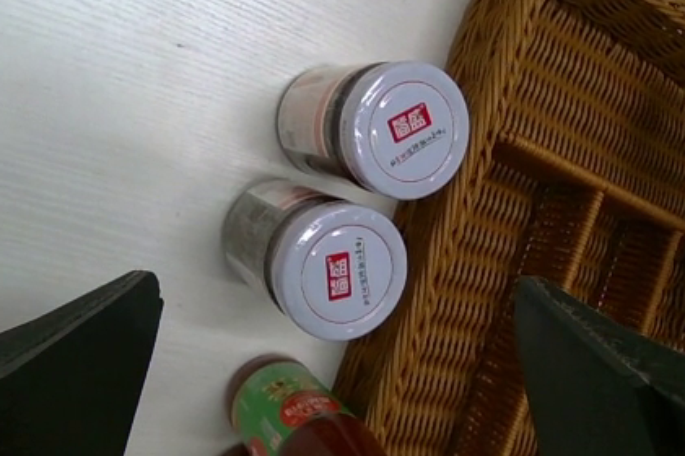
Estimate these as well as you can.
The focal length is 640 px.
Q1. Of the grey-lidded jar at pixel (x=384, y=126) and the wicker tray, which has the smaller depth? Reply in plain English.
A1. The grey-lidded jar at pixel (x=384, y=126) and the wicker tray differ in depth, and the closer of them is the grey-lidded jar.

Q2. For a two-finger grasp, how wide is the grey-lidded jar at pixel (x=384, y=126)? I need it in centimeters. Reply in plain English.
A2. A gripper closing on the grey-lidded jar at pixel (x=384, y=126) needs an opening of about 5.5 centimeters.

